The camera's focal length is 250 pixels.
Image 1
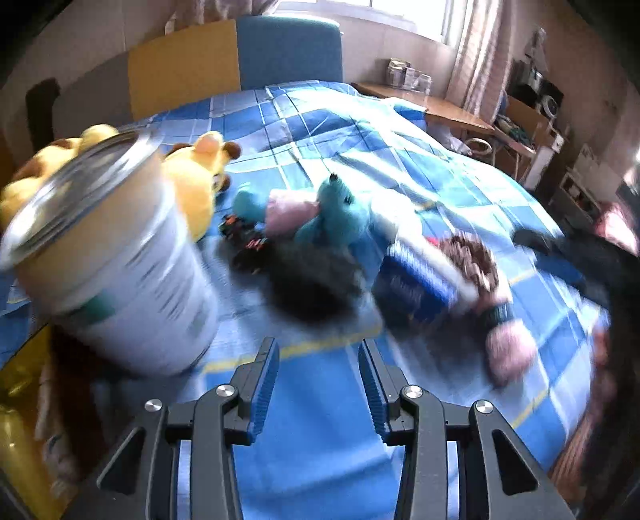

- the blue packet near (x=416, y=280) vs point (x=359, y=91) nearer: the blue packet near (x=416, y=280)
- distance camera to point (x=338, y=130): 41.9 cm
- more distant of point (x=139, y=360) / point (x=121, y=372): point (x=121, y=372)
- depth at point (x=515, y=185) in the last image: 45.5 cm
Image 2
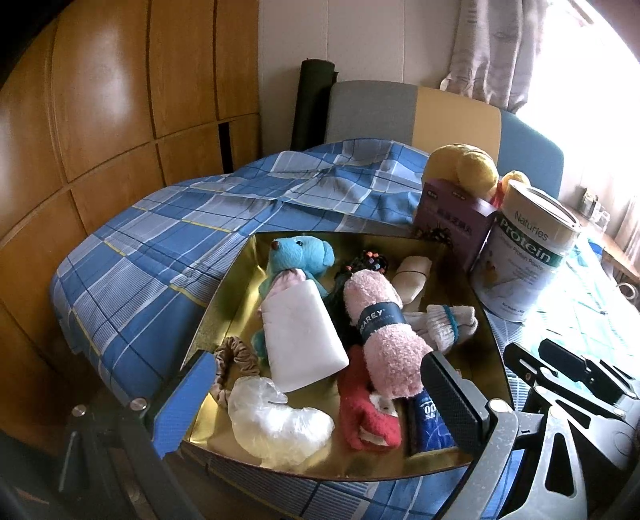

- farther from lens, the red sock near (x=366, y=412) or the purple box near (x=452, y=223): the purple box
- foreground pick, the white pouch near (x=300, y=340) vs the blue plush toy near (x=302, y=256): the white pouch
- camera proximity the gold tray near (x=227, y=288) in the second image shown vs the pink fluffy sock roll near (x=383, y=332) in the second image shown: the pink fluffy sock roll
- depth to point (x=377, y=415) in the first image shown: 7.4 cm
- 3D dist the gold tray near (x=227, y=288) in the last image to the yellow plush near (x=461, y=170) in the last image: 34.0 cm
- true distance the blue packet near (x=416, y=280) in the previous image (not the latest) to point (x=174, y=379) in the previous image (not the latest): 22.8 cm
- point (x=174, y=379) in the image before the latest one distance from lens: 17.5 cm
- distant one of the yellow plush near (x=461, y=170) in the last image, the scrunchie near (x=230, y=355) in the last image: the yellow plush
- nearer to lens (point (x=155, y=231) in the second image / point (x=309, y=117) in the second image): point (x=155, y=231) in the second image
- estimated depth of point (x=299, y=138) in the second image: 104.7 cm
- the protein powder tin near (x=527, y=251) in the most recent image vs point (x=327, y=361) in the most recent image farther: the protein powder tin near (x=527, y=251) in the most recent image
